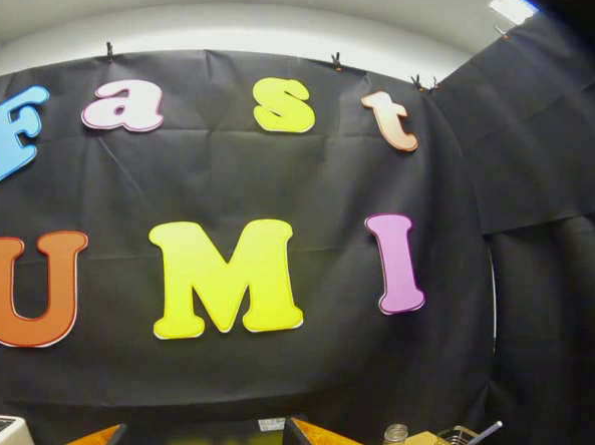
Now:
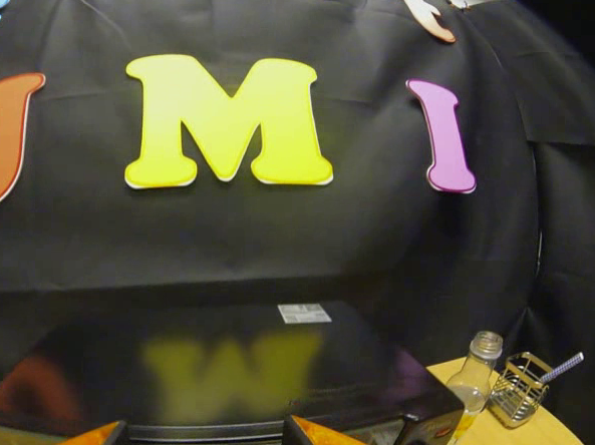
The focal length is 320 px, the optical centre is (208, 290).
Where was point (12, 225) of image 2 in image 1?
[68, 356]
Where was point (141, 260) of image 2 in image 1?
[167, 387]
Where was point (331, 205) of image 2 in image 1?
[302, 342]
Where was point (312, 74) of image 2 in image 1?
[288, 231]
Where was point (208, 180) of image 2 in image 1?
[212, 332]
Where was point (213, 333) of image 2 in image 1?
[217, 435]
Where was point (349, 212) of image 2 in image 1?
[315, 346]
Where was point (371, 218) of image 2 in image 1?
[334, 346]
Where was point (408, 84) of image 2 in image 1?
[367, 222]
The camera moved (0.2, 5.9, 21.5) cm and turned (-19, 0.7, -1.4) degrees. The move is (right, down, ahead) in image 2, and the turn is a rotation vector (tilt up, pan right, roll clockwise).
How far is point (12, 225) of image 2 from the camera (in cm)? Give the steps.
Same point in image 1: (68, 356)
Lens distortion: too large to triangulate
Depth: about 42.6 cm
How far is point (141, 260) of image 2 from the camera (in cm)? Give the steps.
Same point in image 1: (167, 387)
Lens distortion: too large to triangulate
Depth: about 45.8 cm
